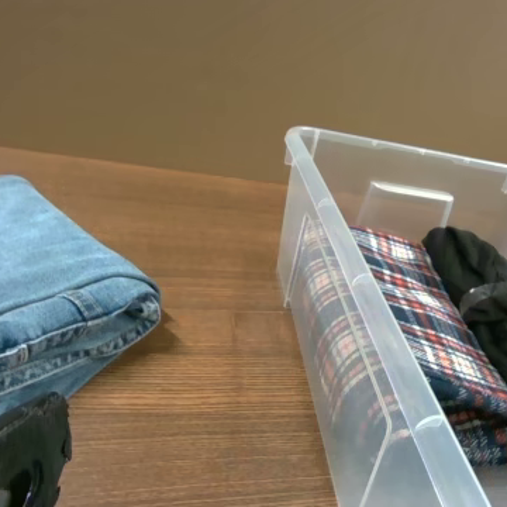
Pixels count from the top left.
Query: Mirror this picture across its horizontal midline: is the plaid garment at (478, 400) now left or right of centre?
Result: right
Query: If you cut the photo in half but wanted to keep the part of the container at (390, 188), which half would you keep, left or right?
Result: right
